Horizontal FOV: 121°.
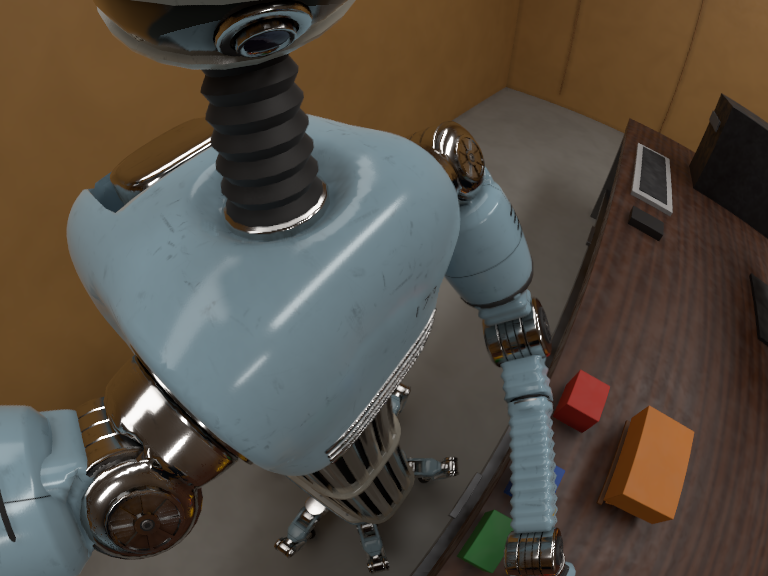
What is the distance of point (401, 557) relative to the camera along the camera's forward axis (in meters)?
1.075

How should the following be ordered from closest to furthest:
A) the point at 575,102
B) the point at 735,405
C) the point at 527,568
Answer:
the point at 527,568 → the point at 735,405 → the point at 575,102

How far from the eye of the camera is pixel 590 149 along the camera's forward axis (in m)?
2.998

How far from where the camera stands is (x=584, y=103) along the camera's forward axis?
11.420ft

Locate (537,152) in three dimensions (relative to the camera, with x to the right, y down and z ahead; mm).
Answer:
(1354, -1195, 2859)

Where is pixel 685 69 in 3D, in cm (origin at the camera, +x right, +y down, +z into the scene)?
(319.8, -231.8, 240.1)

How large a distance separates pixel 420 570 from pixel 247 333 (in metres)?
1.068

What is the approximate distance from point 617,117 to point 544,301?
3168mm

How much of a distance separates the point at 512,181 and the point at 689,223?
153.9 centimetres

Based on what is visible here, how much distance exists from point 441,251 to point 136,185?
0.883 ft

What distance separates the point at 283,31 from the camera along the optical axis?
0.107 metres

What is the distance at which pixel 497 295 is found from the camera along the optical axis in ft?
1.475

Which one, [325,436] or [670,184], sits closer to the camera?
[325,436]

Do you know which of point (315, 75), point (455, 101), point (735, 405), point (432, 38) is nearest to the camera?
point (735, 405)

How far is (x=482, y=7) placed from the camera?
8.330ft

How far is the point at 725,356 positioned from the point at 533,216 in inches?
66.41

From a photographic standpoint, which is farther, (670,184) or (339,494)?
(670,184)

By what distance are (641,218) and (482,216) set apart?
1067 mm

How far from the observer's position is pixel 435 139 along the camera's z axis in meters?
0.356

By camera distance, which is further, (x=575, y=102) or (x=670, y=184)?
(x=575, y=102)

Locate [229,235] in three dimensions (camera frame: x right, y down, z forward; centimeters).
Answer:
(-10.2, -3.5, 22.3)

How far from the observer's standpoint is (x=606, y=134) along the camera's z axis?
3.293 metres

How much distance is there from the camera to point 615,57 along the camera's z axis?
2.865 metres
